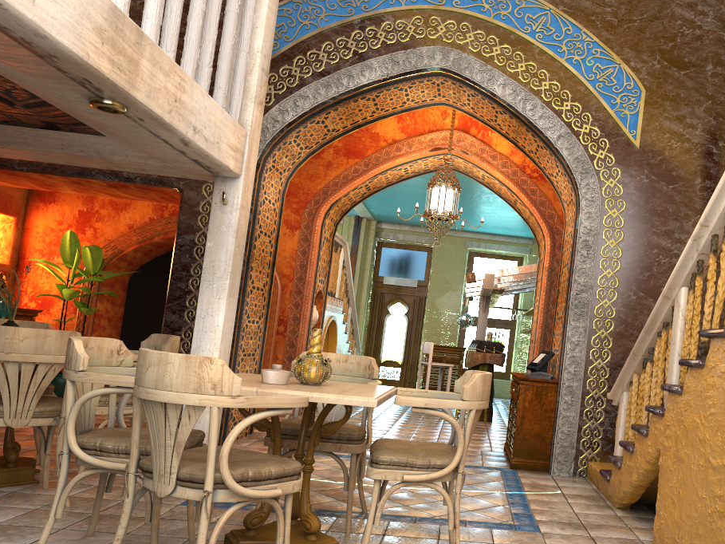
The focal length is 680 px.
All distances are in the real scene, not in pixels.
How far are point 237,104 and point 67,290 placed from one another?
6.18m

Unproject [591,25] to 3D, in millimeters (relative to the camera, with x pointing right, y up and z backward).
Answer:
(2563, 2865, -7651)

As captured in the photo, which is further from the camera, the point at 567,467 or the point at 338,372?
the point at 567,467

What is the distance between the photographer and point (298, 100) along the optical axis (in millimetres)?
7944

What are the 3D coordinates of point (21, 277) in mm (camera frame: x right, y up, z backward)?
(-4978, -118, -11755)

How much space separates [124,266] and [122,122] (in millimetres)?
7725

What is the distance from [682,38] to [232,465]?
6.93 m

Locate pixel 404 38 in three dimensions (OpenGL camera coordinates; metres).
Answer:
(0.45, 2.63, -7.96)

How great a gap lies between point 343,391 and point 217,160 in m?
2.22

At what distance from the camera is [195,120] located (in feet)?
16.0

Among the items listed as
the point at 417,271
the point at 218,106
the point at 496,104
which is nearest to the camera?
the point at 218,106

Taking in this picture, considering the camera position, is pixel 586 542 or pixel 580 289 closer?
pixel 586 542

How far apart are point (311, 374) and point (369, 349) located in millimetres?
14778

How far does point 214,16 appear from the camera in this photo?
16.8ft

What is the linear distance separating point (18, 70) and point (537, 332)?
8048 mm

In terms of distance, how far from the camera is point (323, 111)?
813 cm

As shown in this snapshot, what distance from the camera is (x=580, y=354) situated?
23.5ft

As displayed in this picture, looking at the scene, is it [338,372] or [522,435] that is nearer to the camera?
[338,372]

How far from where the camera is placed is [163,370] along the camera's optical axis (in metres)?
3.21

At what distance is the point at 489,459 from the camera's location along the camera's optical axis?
7.86 m

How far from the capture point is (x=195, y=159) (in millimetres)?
5361

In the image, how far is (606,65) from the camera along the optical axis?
756 cm

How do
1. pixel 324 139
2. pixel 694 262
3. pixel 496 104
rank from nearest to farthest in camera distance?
pixel 694 262, pixel 496 104, pixel 324 139
